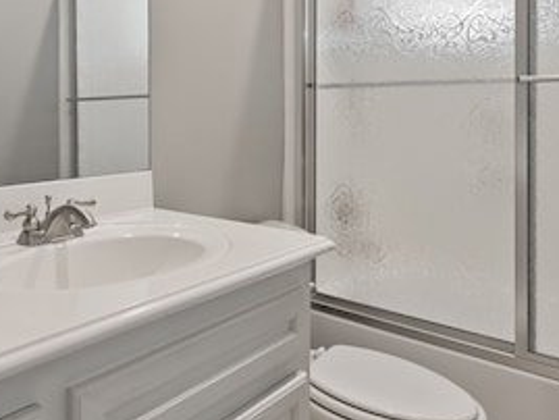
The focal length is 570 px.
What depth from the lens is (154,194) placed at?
1535 mm

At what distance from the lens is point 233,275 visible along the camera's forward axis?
35.5 inches

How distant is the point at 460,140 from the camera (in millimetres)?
1900

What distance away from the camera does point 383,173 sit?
2.04 m

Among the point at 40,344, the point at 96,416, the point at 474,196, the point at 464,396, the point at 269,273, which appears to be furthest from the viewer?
the point at 474,196

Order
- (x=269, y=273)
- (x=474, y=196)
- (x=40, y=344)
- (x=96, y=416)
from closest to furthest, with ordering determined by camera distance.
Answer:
(x=40, y=344) → (x=96, y=416) → (x=269, y=273) → (x=474, y=196)

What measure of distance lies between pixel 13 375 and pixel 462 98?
161 cm

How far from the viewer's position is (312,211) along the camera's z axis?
2176 mm

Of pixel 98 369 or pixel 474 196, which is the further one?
pixel 474 196

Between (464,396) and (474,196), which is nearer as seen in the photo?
(464,396)

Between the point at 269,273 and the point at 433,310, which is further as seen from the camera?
the point at 433,310

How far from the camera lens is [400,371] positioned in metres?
1.68

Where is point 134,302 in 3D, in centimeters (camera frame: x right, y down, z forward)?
(-20, 12, 75)

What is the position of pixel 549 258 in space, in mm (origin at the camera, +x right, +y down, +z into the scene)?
(732, 117, 1822)

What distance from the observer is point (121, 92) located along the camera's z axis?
139 centimetres

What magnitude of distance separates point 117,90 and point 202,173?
0.42 m

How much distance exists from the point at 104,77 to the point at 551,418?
152 centimetres

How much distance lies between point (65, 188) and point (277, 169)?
96 cm

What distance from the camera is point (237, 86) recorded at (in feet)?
6.00

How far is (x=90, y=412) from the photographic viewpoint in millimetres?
716

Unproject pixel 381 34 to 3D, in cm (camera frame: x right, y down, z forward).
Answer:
(34, -61, 199)

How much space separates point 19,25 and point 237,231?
651 millimetres

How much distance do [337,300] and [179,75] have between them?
3.37 ft
